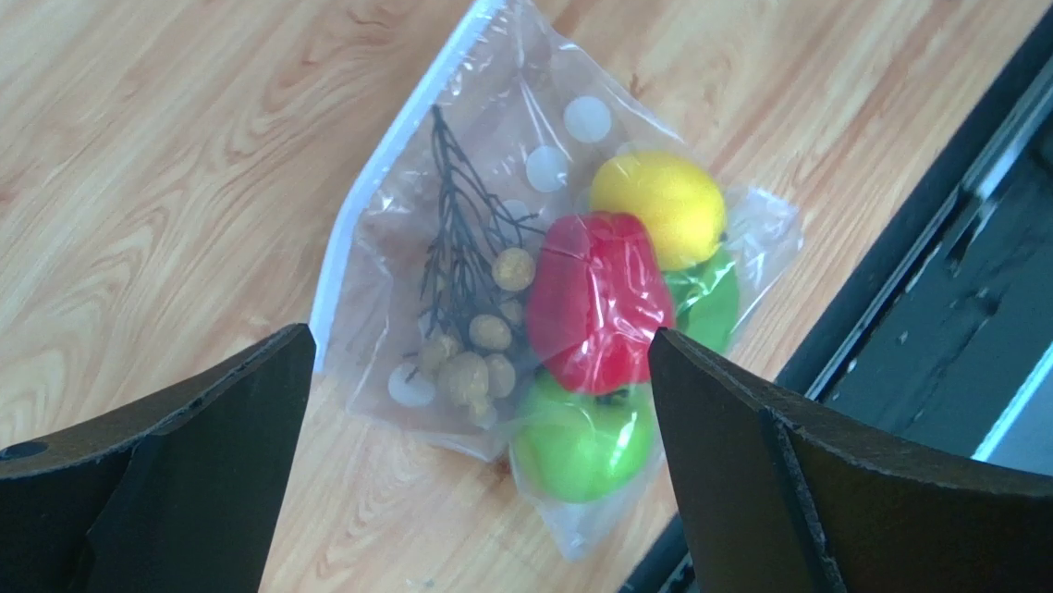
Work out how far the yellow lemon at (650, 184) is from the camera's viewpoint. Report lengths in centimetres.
33.2 centimetres.

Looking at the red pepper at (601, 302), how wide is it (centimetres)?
7.8 centimetres.

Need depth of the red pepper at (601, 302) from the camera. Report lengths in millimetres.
300 millimetres.

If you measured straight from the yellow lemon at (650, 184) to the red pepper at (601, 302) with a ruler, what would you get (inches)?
3.1 inches.

